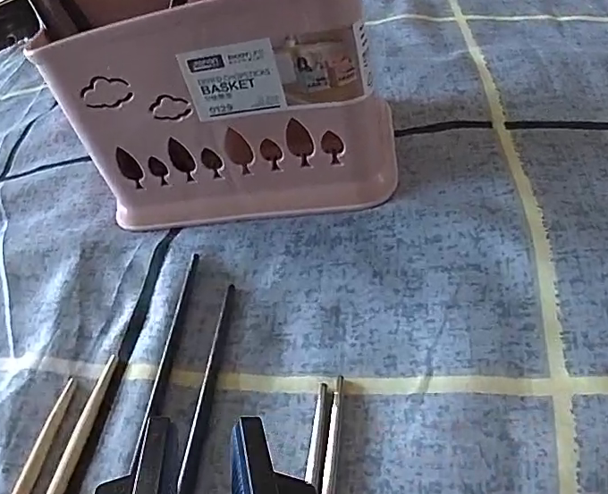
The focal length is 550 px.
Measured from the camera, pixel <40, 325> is 24cm away.
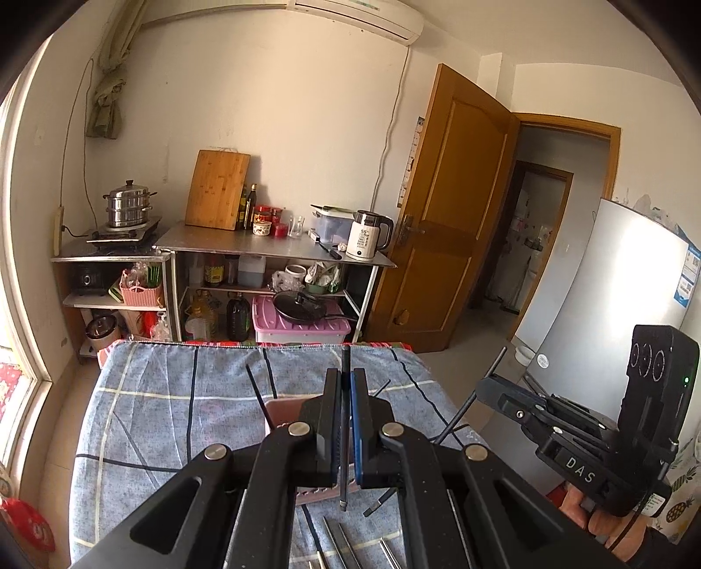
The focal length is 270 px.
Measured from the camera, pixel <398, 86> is 129cm away.
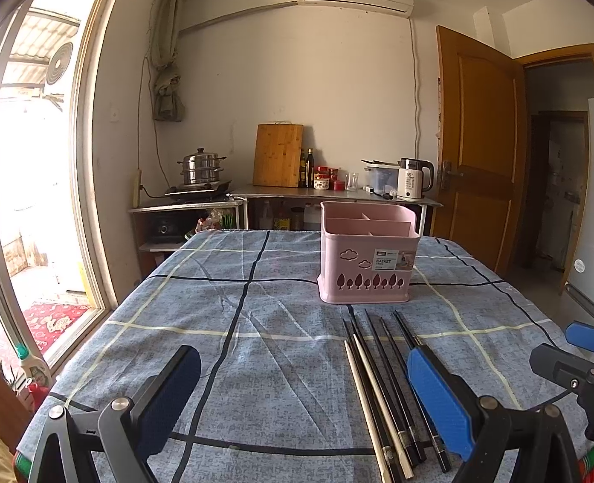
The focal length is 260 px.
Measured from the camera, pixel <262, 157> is 171cm away.
